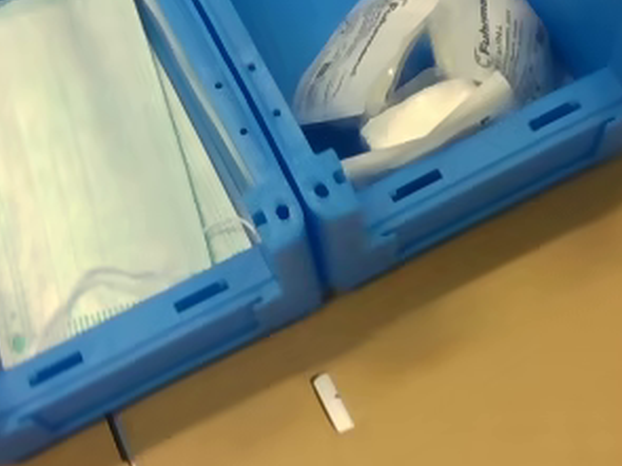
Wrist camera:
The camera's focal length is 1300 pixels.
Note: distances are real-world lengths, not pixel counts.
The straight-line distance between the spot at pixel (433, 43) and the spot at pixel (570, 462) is 17.1 centimetres.
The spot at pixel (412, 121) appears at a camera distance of 49.6 centimetres.
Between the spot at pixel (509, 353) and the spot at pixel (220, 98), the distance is 15.9 centimetres.
